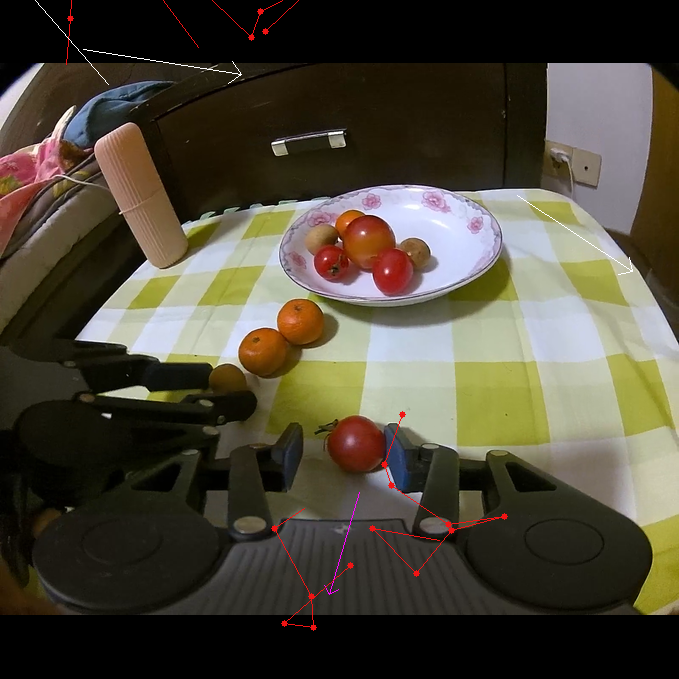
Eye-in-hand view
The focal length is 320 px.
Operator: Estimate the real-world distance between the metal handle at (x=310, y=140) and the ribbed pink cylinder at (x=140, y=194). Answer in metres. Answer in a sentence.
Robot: My estimate is 0.202 metres.
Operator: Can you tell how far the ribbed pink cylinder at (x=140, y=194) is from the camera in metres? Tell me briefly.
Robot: Somewhere near 0.261 metres.
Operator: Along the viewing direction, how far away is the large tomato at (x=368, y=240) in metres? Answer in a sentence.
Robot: I'd say 0.227 metres.
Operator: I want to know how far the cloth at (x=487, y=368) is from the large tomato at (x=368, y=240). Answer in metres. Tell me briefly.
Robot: Roughly 0.127 metres.
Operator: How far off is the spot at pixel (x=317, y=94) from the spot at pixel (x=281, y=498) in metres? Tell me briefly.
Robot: Roughly 0.389 metres.
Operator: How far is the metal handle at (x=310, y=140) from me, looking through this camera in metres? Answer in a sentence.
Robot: The depth is 0.300 metres.
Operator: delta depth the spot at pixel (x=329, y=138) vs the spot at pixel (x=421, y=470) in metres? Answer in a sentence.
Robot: The spot at pixel (x=329, y=138) is farther by 0.196 metres.
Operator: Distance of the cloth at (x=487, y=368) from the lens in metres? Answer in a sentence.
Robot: It's roughly 0.185 metres from the lens.
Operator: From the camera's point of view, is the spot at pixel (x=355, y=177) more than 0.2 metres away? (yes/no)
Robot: Yes
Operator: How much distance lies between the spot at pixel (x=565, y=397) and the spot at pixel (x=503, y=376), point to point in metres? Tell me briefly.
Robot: 0.044 metres or so.
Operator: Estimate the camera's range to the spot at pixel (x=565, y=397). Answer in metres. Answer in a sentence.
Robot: It's 0.158 metres away.
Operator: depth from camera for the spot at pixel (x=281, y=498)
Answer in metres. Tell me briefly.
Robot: Looks like 0.159 metres.
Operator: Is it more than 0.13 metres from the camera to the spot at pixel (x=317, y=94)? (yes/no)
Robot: Yes
